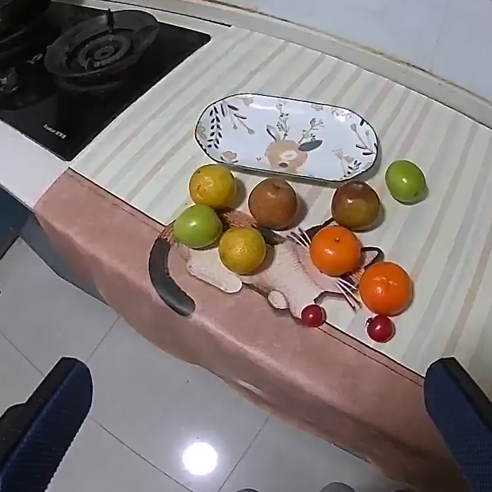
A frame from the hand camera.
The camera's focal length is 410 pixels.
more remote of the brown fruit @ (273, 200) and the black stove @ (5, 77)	the black stove
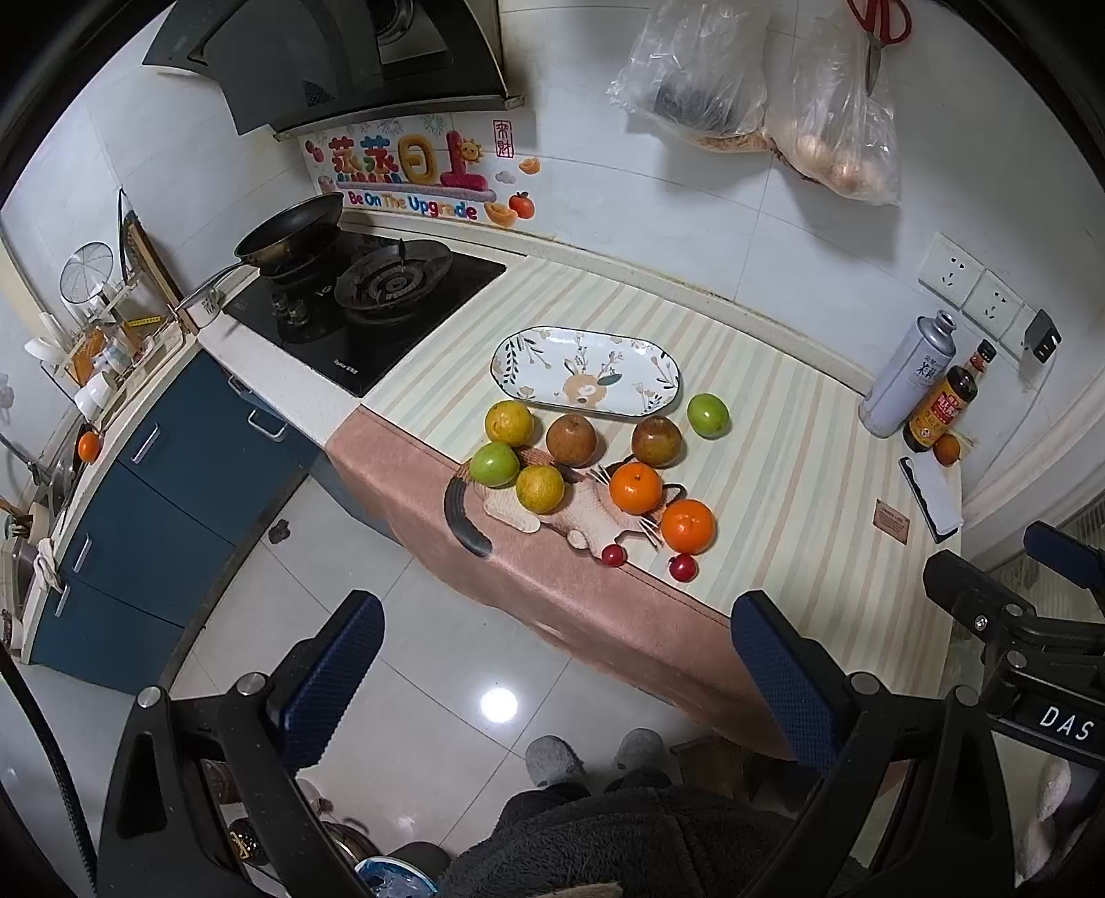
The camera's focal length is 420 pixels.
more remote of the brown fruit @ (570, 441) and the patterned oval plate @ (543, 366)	the patterned oval plate
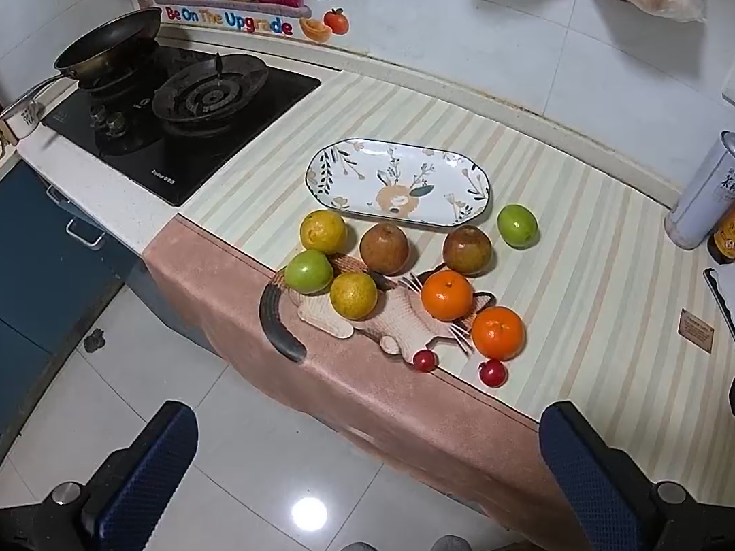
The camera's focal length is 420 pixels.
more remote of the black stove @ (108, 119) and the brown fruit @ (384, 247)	the black stove
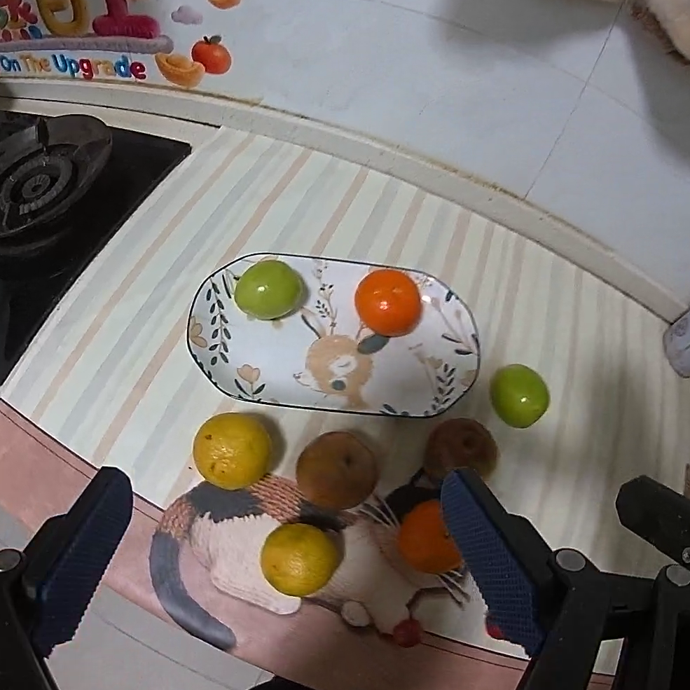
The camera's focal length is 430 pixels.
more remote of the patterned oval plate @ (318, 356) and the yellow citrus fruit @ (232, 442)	the patterned oval plate
